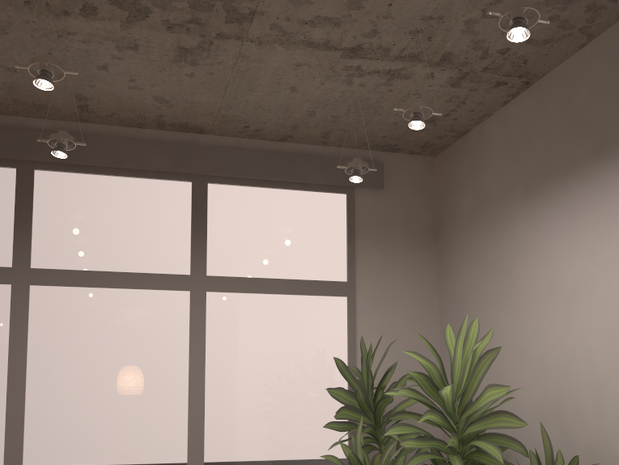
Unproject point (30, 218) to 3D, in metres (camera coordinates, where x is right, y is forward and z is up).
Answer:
(-1.63, 4.23, 0.08)

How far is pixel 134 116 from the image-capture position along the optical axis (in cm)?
435

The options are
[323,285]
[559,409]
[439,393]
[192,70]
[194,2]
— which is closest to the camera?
[439,393]

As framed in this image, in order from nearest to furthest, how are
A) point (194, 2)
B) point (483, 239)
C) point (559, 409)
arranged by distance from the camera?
point (194, 2) < point (559, 409) < point (483, 239)

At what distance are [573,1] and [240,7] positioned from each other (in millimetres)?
1404

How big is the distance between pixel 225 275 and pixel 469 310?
154cm

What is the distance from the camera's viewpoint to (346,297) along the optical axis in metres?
4.65

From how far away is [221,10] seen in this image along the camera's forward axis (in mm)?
3212

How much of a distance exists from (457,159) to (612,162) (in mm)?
1555

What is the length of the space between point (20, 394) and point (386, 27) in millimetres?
2784

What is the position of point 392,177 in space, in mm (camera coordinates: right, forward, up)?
(562, 4931, 371)

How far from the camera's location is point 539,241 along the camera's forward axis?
12.2 ft

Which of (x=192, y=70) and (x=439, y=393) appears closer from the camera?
(x=439, y=393)

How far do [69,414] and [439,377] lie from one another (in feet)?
7.41

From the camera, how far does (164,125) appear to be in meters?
4.49

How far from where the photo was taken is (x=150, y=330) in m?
4.28

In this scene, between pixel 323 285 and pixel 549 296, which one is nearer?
pixel 549 296

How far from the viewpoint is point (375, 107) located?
4.22 metres

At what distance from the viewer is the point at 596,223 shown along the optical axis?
3.29 m

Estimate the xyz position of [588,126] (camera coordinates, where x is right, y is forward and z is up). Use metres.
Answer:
(1.31, 3.42, 0.49)

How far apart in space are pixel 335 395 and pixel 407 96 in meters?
1.72

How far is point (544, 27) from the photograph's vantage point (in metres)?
3.34

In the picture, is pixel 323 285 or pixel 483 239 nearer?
pixel 483 239
